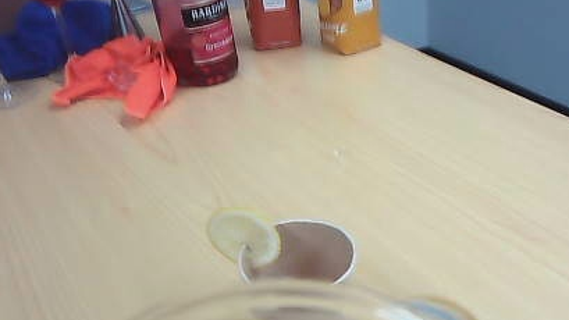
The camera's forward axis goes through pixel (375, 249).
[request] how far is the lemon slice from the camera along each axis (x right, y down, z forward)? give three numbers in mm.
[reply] -91, -13, 404
